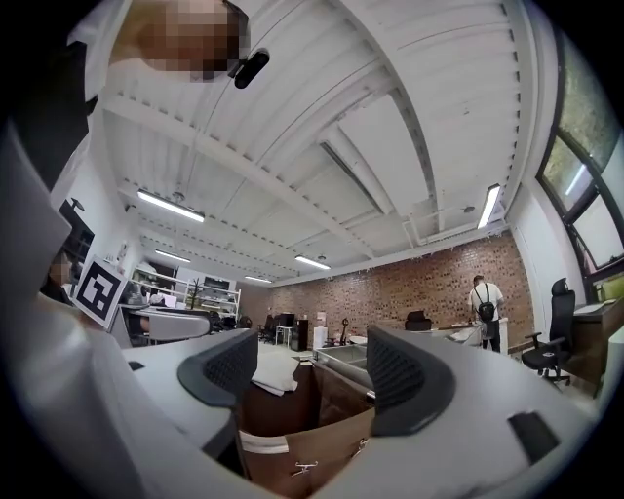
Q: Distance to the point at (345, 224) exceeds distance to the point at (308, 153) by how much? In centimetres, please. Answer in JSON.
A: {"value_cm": 129}
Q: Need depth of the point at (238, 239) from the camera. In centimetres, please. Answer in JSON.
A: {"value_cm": 336}
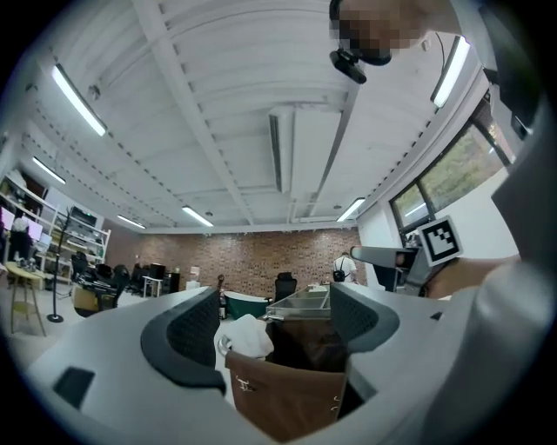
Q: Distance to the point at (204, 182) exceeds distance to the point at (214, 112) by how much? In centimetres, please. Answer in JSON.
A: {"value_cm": 118}
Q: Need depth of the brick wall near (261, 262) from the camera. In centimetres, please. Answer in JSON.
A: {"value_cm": 377}
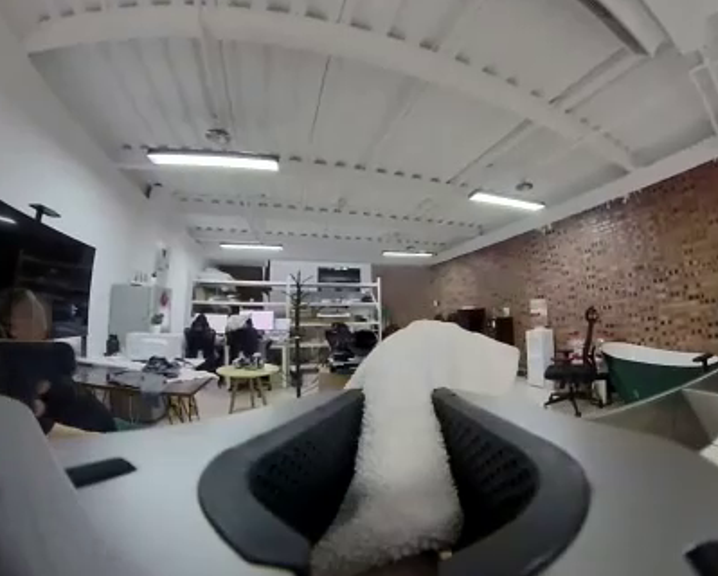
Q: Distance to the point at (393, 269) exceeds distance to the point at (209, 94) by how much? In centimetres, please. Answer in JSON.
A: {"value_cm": 407}
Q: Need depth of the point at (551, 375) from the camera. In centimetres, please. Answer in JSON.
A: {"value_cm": 266}
